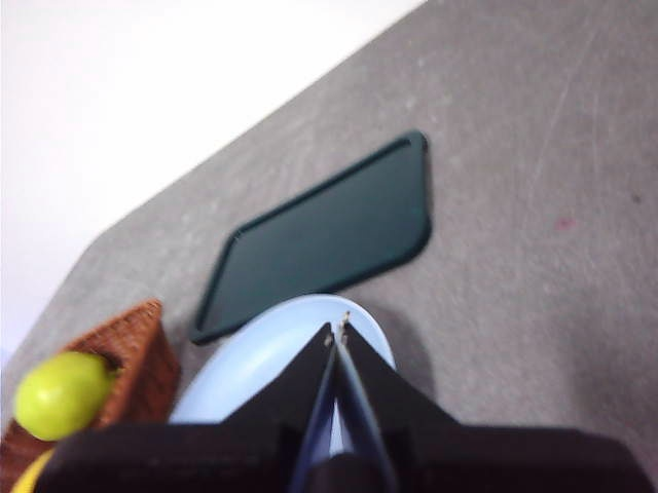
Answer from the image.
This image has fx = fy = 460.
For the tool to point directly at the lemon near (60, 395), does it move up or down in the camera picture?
Needs to go down.

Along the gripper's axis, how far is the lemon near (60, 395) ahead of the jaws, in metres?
Around 0.228 m to go.

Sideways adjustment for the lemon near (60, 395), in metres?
Should be 0.243 m to the left.

